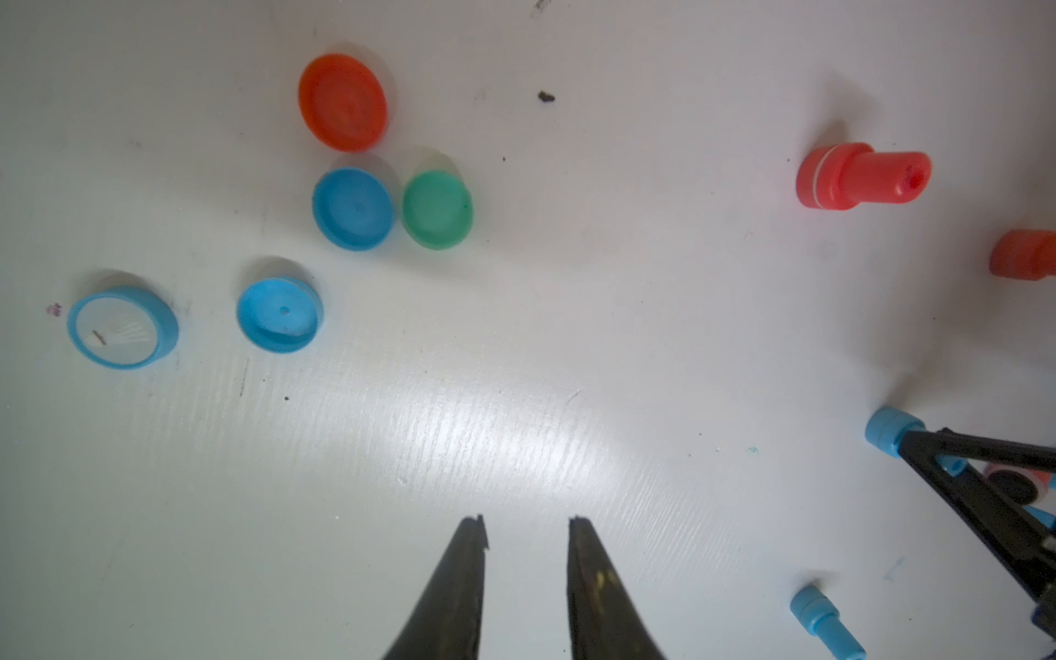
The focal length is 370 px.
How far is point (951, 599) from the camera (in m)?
0.325
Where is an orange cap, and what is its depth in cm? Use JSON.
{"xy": [339, 92], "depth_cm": 12.2}
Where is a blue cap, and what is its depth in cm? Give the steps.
Position in the image: (280, 306)
Edge pixels: (279, 277), (279, 352)
Span in the image = 352 - 277 = 75 px
Actual span ≈ 2.7 cm
Distance = focal length * actual span / span in the image = 370 * 2.7 / 75 = 13.3 cm
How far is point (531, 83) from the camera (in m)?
0.136
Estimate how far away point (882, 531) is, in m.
0.271
